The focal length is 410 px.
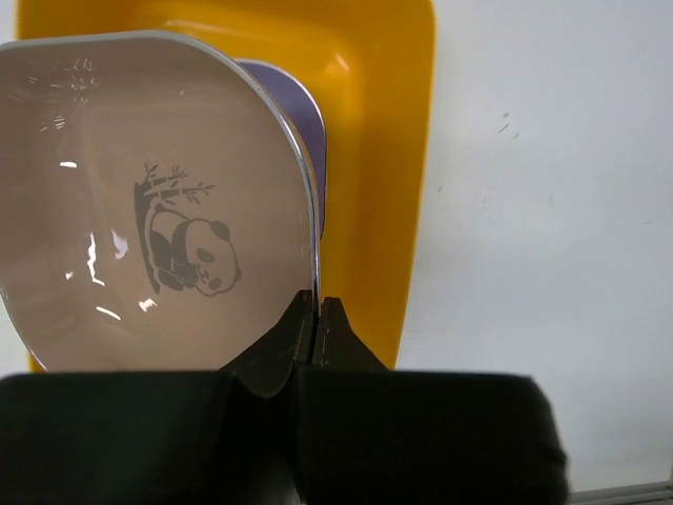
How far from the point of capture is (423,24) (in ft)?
0.77

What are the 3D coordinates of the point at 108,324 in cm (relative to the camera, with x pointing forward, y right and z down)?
(18.2, -10.1, 3.0)

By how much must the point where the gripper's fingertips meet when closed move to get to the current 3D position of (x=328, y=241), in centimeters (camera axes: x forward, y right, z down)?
(20.5, -0.1, -2.9)

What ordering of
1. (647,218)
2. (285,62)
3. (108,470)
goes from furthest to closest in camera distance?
(647,218) → (285,62) → (108,470)

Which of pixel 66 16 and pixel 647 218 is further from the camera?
pixel 647 218

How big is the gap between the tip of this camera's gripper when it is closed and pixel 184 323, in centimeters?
6.8

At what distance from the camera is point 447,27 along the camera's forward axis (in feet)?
1.13

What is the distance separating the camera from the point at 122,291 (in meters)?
0.18

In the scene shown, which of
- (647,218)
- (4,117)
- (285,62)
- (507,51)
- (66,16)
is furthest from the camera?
(647,218)

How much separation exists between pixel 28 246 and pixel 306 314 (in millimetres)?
128

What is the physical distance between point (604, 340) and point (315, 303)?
1.438ft

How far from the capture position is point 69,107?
160 millimetres

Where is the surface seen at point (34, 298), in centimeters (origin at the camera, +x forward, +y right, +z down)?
(16.9, -12.5, 1.7)

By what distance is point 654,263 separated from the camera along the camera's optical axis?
439 mm

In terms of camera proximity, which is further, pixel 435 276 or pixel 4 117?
pixel 435 276

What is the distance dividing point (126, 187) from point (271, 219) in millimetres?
63

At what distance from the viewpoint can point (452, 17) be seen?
0.34 meters

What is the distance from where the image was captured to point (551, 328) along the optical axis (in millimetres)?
427

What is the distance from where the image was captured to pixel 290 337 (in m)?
0.10

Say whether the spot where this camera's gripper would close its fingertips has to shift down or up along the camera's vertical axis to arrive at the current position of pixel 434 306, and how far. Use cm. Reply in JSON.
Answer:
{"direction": "down", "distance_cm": 3.1}

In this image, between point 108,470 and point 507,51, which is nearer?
point 108,470

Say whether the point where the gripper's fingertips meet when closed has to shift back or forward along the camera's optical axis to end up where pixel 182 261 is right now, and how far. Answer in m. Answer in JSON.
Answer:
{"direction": "forward", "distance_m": 0.022}

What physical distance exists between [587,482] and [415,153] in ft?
1.55

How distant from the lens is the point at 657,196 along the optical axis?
16.61 inches

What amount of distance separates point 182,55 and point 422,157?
0.14 meters

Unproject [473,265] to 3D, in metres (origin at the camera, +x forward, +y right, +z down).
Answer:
(0.393, 0.131, 0.009)

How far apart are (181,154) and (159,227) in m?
0.03
